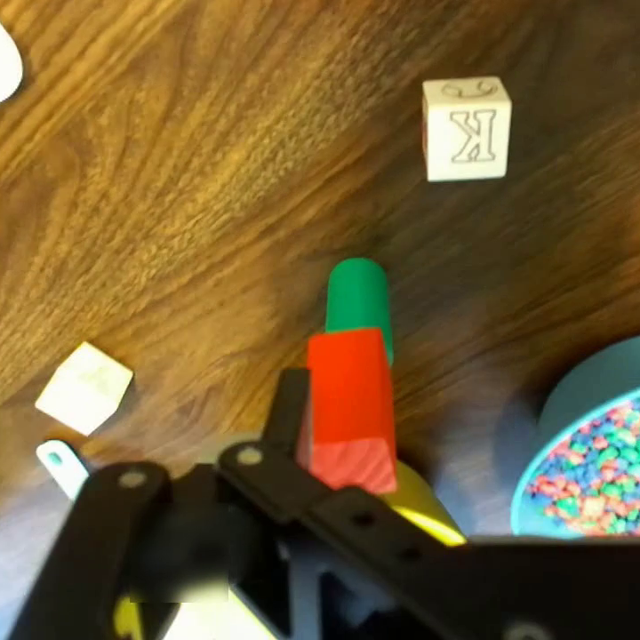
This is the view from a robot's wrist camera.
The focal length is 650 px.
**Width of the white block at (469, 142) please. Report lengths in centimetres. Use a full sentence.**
The width across the white block at (469, 142) works out to 3.2 cm.

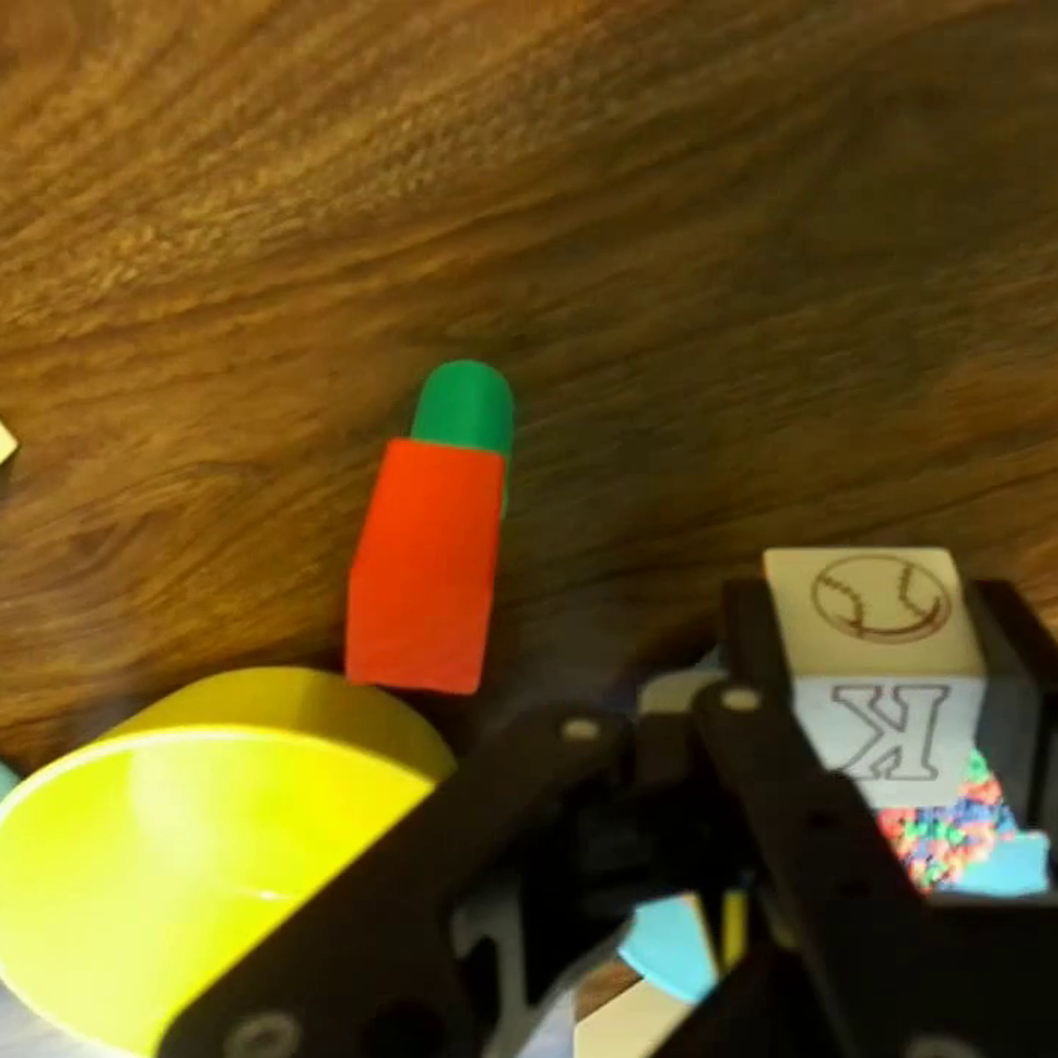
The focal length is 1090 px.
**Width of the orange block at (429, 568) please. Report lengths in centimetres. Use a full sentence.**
The width across the orange block at (429, 568) works out to 3.0 cm.

